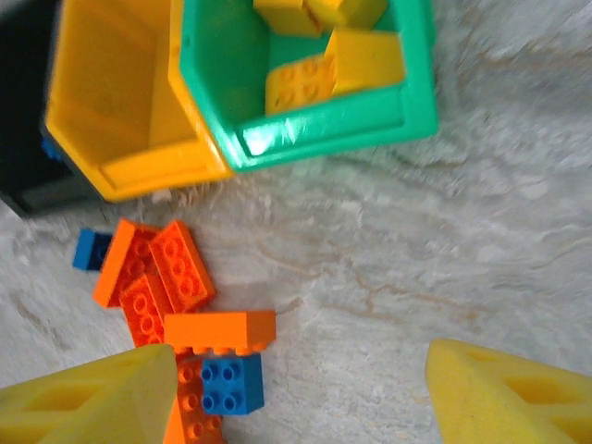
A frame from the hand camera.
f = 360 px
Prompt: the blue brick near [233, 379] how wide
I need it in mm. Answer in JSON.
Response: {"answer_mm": 35}

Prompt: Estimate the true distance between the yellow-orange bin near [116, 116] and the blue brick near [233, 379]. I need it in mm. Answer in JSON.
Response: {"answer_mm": 217}

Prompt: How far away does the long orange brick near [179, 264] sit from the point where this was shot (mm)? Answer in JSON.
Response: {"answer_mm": 262}

